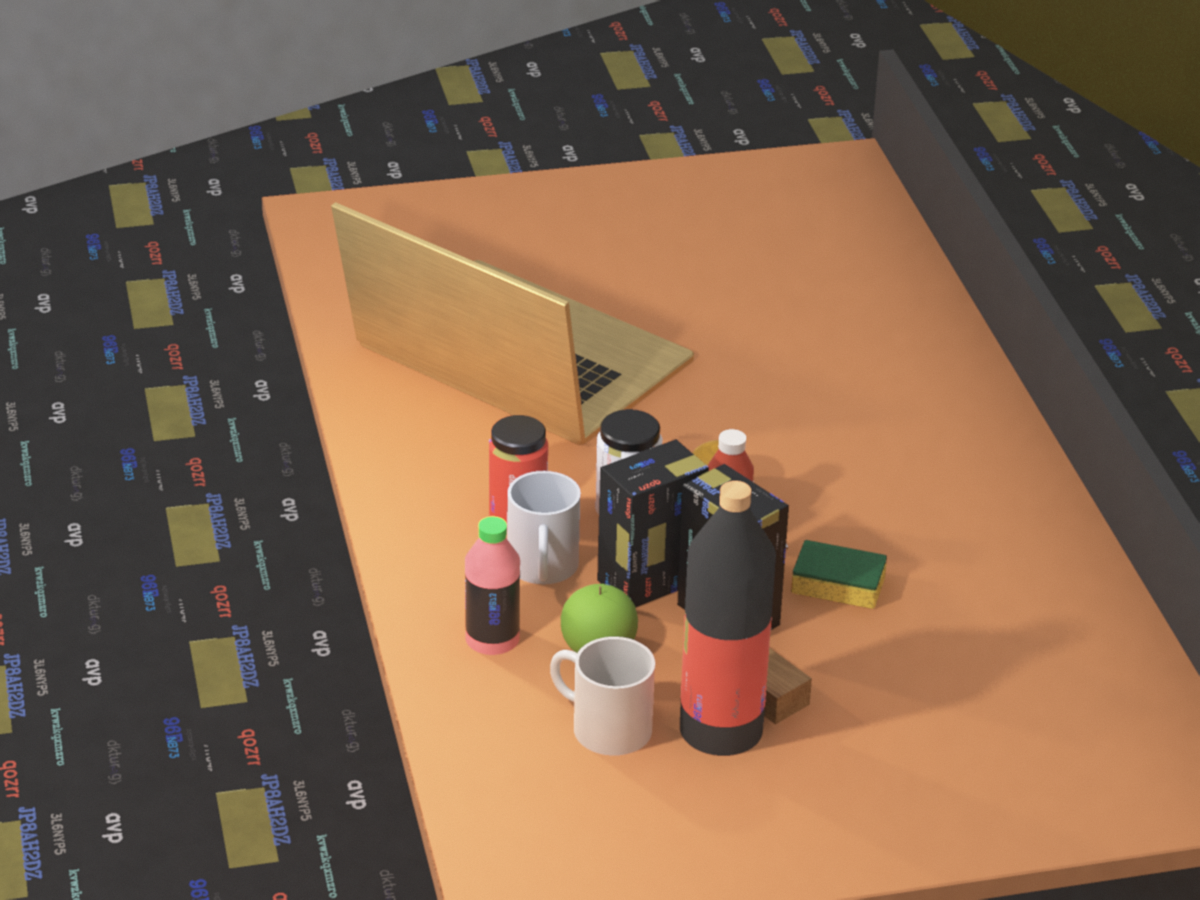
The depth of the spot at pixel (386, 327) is 3.55 m.
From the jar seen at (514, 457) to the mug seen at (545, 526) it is 0.11 m.
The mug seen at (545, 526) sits 3.18 m from the camera.
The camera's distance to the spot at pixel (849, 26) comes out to 6.18 m.
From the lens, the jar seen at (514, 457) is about 3.25 m away.
